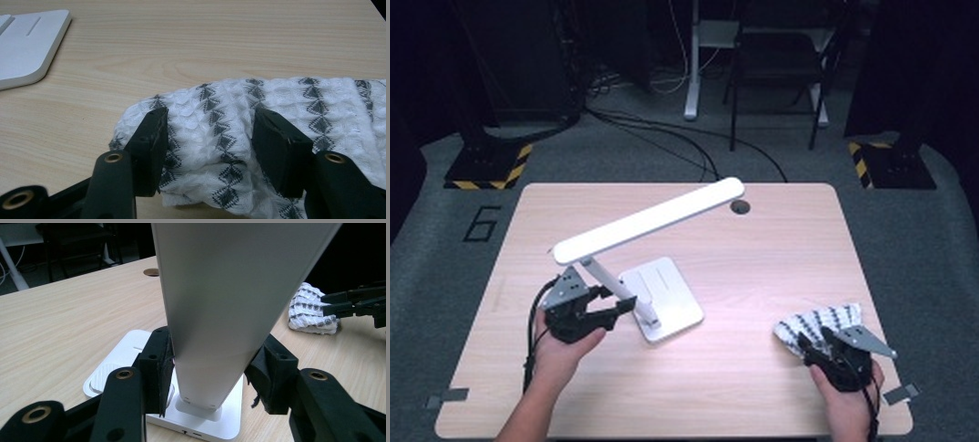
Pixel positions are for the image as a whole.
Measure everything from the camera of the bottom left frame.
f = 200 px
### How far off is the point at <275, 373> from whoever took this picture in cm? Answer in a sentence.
From the viewpoint of this photo, the point at <275, 373> is 7.7 cm away.

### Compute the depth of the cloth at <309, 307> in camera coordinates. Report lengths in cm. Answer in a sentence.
In camera coordinates, the cloth at <309, 307> has a depth of 36.2 cm.

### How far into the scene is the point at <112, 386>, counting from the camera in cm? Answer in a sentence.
The camera is separated from the point at <112, 386> by 6.3 cm.

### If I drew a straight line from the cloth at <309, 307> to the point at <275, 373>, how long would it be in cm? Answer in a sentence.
The distance separating the cloth at <309, 307> and the point at <275, 373> is roughly 34.4 cm.

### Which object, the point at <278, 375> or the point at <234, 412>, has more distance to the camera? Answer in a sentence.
Between the point at <278, 375> and the point at <234, 412>, the more distant from the lens is the point at <234, 412>.

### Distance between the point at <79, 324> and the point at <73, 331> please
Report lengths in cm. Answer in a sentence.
The actual distance between the point at <79, 324> and the point at <73, 331> is close to 1.8 cm.

